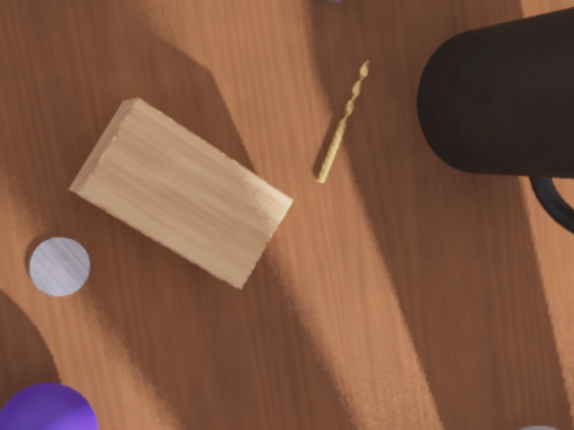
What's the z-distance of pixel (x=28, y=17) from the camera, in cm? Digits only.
32.2
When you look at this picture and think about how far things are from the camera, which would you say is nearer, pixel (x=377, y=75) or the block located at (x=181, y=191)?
block located at (x=181, y=191)
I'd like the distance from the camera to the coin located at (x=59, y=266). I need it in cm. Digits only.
33.3
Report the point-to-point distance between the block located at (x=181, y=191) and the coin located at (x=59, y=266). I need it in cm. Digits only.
6.2
